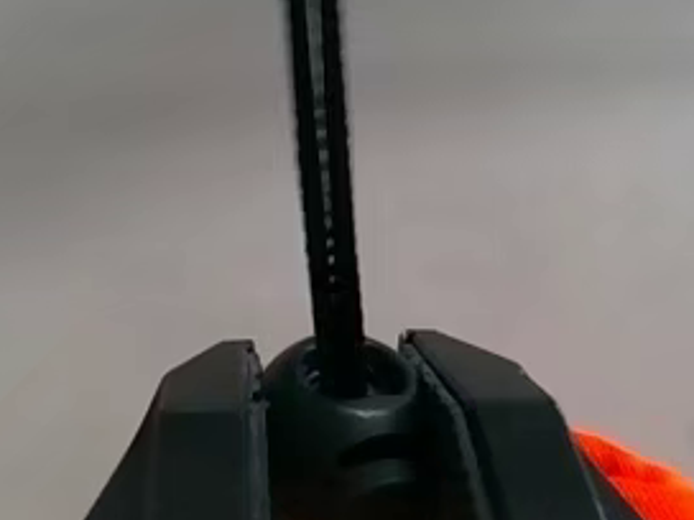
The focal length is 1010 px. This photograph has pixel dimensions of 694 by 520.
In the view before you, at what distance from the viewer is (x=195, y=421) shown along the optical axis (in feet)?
0.250

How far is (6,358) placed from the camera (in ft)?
0.504

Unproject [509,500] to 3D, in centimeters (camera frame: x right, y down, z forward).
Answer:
(1.1, 1.6, 7.0)

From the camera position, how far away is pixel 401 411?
8.4cm

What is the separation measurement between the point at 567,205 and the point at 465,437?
0.295ft

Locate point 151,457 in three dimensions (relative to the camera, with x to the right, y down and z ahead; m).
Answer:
(-0.014, 0.014, 0.073)

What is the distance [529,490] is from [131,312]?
0.096 meters

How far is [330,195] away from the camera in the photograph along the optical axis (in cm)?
8.7

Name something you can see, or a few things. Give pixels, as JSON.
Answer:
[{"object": "cord stopper", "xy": [332, 409]}]

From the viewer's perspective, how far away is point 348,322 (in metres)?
0.088

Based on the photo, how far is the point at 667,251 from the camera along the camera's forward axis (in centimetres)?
15.5

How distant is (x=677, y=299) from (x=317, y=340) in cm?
7.9

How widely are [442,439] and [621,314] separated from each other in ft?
0.254

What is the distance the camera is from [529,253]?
156 mm

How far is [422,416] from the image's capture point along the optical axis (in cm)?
8.4
